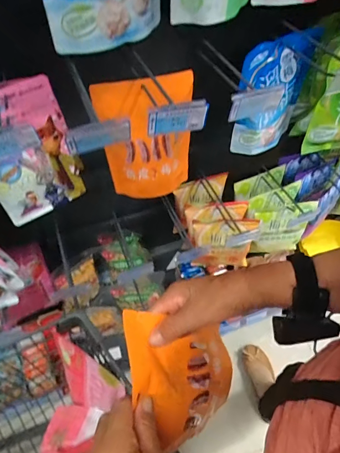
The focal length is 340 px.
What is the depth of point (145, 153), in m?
0.636
